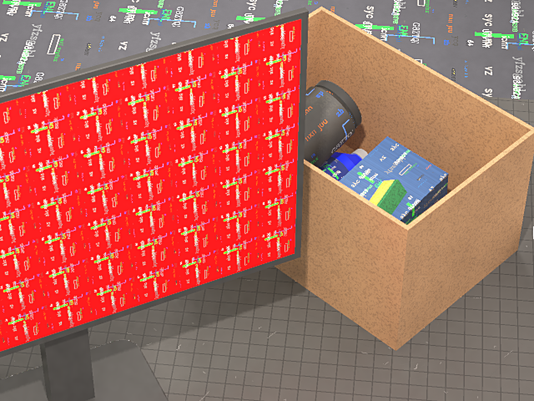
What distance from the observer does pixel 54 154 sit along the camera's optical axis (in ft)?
5.521

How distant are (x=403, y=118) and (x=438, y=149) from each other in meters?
0.068

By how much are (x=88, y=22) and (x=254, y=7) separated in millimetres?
399

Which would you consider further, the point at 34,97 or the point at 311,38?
the point at 311,38

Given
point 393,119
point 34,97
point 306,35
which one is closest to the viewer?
point 34,97

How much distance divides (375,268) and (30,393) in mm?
462

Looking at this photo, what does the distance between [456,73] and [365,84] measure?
4.650 feet

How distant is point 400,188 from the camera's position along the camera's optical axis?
2.090m

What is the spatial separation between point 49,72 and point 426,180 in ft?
5.539

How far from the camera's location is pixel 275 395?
2004 millimetres

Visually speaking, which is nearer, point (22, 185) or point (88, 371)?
point (22, 185)

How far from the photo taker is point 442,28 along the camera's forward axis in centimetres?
374.8

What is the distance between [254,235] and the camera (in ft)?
6.254

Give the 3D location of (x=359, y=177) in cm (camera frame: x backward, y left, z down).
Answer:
(-211.7, -12.4, -3.1)

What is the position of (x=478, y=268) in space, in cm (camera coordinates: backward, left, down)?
(-212.7, -28.5, 9.2)

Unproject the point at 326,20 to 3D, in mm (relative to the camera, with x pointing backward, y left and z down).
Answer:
(-2233, -84, -254)

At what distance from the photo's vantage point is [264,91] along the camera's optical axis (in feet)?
5.773

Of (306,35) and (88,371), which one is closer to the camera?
(306,35)

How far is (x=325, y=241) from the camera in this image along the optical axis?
80.61 inches

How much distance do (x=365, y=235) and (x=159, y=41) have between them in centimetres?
181.6

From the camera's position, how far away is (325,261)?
2.071m

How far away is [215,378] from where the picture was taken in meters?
2.023

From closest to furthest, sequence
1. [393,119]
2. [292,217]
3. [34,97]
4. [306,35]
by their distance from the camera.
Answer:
[34,97]
[306,35]
[292,217]
[393,119]
